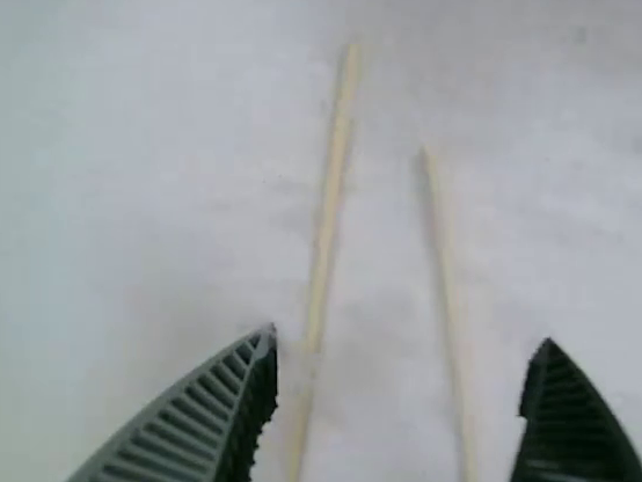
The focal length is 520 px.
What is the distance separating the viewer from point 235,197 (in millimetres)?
211

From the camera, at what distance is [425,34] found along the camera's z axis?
177mm

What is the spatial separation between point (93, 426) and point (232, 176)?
16.1 centimetres

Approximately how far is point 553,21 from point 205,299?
16.7 cm

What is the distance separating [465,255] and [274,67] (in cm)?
9.8

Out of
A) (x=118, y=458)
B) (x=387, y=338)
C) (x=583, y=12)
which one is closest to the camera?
(x=118, y=458)

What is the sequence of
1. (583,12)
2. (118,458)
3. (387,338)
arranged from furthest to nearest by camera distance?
(387,338), (583,12), (118,458)

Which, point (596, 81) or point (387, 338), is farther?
point (387, 338)

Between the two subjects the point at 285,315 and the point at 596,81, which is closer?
the point at 596,81

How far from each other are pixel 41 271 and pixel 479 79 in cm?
21.6

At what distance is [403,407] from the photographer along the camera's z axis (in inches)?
8.56

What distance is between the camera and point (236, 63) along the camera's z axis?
197mm

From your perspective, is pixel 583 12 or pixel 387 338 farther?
pixel 387 338

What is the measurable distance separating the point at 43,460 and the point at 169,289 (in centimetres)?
14.8

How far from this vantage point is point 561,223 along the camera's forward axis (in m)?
0.182

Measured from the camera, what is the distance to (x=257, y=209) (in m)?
0.210

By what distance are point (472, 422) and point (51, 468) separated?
0.234 m

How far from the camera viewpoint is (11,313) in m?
0.268

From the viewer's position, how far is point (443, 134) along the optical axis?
0.603 feet

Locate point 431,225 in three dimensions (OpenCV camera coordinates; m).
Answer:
(0.041, -0.006, 0.194)

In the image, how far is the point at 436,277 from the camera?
199mm

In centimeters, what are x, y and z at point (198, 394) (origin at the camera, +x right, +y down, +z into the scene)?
(-2.4, 3.0, 10.1)

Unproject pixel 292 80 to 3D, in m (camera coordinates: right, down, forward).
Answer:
(-0.010, -0.059, 0.193)
